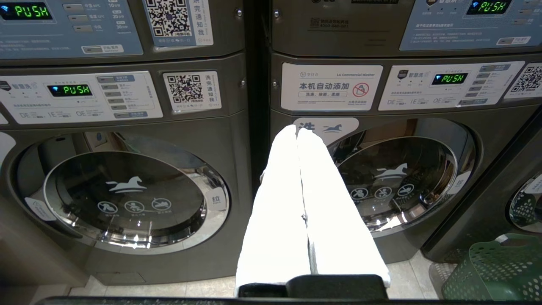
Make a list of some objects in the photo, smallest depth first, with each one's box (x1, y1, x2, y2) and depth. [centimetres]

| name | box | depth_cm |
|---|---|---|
| gray washing machine | [0, 0, 244, 66] | 42.6 |
| gray washing machine | [268, 0, 542, 57] | 47.2 |
| gray washing machine | [270, 53, 542, 263] | 70.0 |
| gray washing machine | [0, 53, 252, 285] | 70.6 |
| gray washing machine | [422, 111, 542, 263] | 90.7 |
| green plastic basket | [442, 233, 542, 301] | 112.6 |

